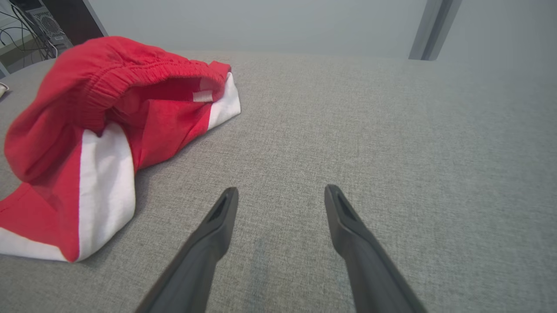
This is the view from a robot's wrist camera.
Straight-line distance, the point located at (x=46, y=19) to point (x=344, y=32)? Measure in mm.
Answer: 1322 mm
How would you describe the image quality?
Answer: Slightly hazy, with low contrast.
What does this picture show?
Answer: A crumpled red and white piece of fabric lies on a grey surface, with two dark gripper fingers in the foreground and some cables in the top left corner.
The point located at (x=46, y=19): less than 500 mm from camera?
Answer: no
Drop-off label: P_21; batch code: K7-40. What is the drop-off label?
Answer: The drop-off label is P_21.
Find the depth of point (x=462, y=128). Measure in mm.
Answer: 196 mm
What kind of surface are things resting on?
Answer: A plain grey surface.
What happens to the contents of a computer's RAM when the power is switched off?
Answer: The contents of ordinary RAM are lost when the power is switched off.
